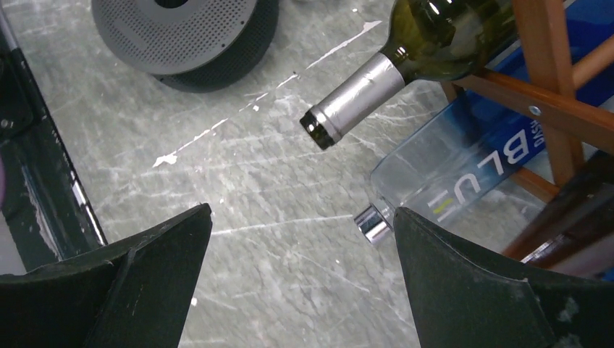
<question>Taking horizontal pixel position as a number rising toward the right, does the grey perforated disc near (x=165, y=40) score higher than the dark wine bottle near (x=448, y=34)?
1. no
2. yes</question>
<answer>1.</answer>
<question>If this photo were flipped left-to-right, on which side would the dark wine bottle near (x=448, y=34) appear, right or left?
1. left
2. right</question>
<answer>1.</answer>
<question>Cutting a taut straight cable from the camera to each object, which object, the grey perforated disc near (x=165, y=40) or the dark wine bottle near (x=448, y=34), gets the shorter cable?
1. the grey perforated disc
2. the dark wine bottle</question>
<answer>2.</answer>
